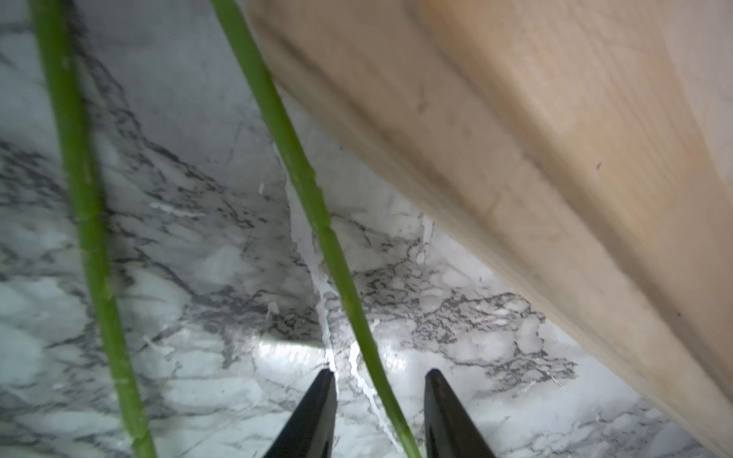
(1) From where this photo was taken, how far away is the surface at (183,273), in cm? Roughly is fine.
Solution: approximately 8 cm
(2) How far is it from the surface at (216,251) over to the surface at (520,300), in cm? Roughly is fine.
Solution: approximately 13 cm
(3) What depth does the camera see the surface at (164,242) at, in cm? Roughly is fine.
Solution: approximately 8 cm
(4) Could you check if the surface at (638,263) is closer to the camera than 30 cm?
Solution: yes
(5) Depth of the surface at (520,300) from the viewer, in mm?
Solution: approximately 123 mm
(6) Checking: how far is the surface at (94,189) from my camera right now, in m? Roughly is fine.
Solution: approximately 0.07 m
